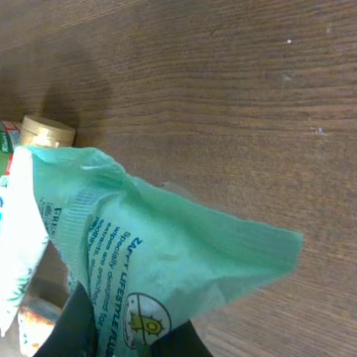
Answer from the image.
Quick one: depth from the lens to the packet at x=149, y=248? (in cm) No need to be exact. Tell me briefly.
Looks like 7 centimeters.
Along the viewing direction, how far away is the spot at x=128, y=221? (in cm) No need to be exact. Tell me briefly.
Around 8 centimeters.
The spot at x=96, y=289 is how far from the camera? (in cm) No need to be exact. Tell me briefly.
Around 7 centimeters.
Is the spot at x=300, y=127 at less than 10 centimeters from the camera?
No.
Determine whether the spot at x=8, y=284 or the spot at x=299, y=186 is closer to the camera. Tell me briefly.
The spot at x=299, y=186 is in front.
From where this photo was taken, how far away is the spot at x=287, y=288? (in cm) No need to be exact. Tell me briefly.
Its depth is about 20 centimeters.
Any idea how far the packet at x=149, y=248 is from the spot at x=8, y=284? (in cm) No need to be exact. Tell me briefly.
My estimate is 28 centimeters.
